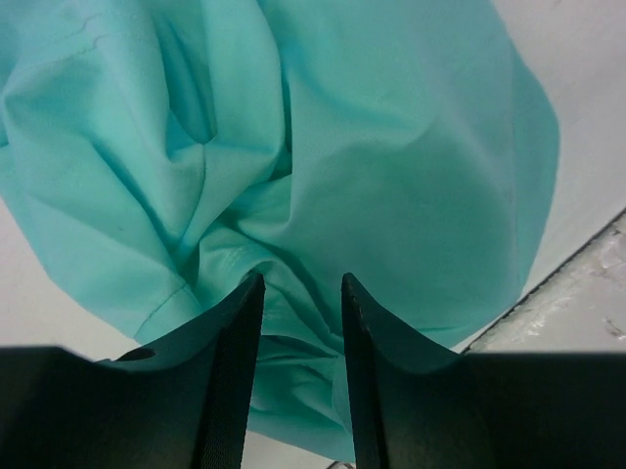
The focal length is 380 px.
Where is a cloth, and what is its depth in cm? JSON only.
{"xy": [344, 161], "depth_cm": 15.2}
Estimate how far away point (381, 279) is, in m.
0.178
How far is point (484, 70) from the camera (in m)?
0.162
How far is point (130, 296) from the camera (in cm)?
17.6
